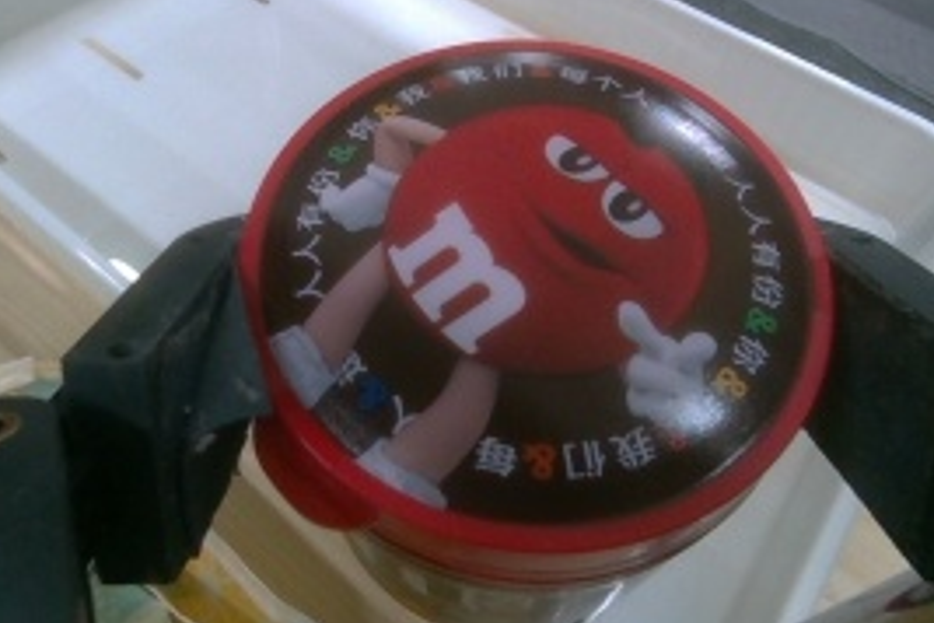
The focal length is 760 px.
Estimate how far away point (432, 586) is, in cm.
8.2
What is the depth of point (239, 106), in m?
0.272
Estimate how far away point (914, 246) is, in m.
0.237
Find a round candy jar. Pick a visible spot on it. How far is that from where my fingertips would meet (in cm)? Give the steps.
Where the fingertips would meet: pixel (509, 253), depth ~ 11.2 cm
Round candy jar: pixel (533, 316), depth ~ 7.8 cm
Ahead = object depth - fingertip depth = 7.8 - 11.2 = -3.4 cm
Right of the fingertips ~ 0.0 cm
Down from the fingertips ~ 0.4 cm
Distance = sqrt(ahead**2 + right**2 + down**2) = sqrt((-3.4)**2 + 0.0**2 + 0.4**2) = 3.4 cm
